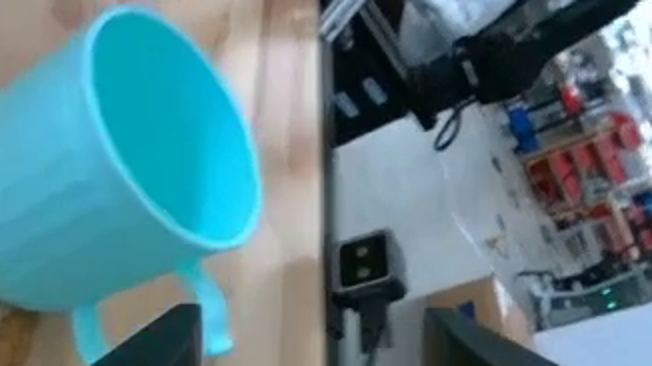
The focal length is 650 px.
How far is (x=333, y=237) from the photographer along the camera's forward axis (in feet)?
1.686

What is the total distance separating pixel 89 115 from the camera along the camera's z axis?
17.7 cm

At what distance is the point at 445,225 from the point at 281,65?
3.263 m

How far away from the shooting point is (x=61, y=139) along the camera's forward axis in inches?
7.14

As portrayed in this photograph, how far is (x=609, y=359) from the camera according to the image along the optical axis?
3337 millimetres

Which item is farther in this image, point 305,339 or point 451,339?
point 305,339

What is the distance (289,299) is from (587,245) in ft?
14.582

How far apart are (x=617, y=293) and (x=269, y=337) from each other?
433.4 centimetres

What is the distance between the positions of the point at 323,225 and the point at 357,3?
33.2 cm

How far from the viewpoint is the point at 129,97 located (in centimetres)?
24.2

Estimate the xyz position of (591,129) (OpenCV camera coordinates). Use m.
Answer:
(1.729, -0.347, 4.470)

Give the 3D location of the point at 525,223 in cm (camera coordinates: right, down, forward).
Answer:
(141.2, 29.5, 479.2)

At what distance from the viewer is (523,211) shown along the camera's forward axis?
186.79 inches

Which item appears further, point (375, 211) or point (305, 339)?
point (375, 211)

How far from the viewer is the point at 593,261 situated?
14.630 ft

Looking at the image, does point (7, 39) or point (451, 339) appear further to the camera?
point (7, 39)

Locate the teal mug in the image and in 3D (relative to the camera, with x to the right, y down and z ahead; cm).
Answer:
[101,161], at (-6.3, -0.6, 17.8)

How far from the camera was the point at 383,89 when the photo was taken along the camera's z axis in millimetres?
896
